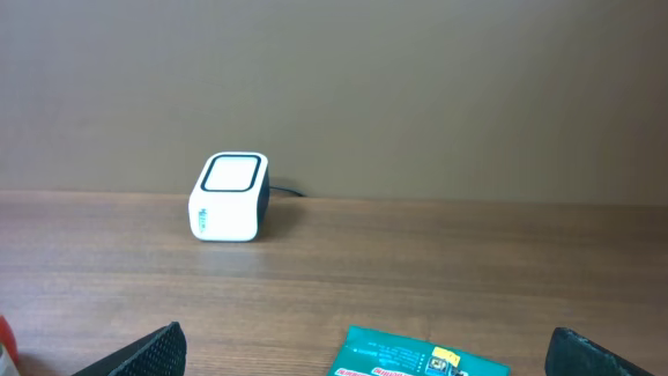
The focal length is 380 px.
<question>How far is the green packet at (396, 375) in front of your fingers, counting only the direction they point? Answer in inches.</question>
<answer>~5.2 inches</answer>
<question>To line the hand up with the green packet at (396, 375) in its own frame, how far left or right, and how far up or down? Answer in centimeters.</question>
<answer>2.2 centimeters to the right; 16.2 centimeters down</answer>
